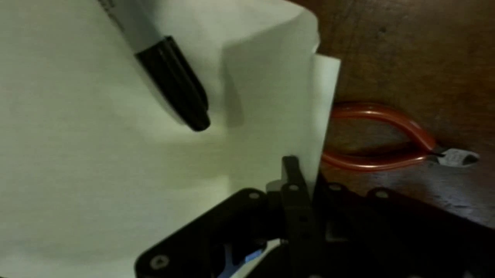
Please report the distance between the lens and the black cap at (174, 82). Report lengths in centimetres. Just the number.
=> 13.2
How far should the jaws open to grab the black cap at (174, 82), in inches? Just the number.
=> 0.8
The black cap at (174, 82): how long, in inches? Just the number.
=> 2.0
